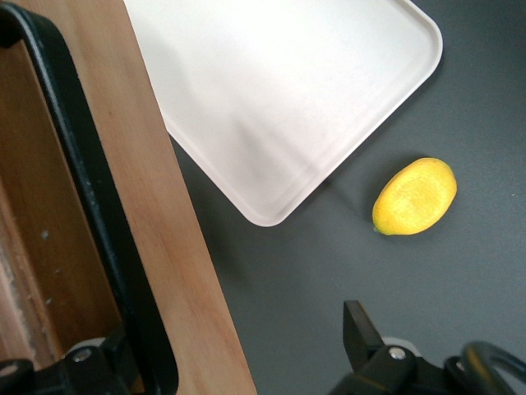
### lateral offset of the handle at column 52, row 61 from the gripper fingers? Give it in inches. Tell me briefly.
Around 2.5 inches to the left.

### If I want the jaws centered on the handle at column 52, row 61 vertically in the wrist view, how far up or down do I go? Give it in inches. Tell me briefly.
Target offset 4.1 inches up.

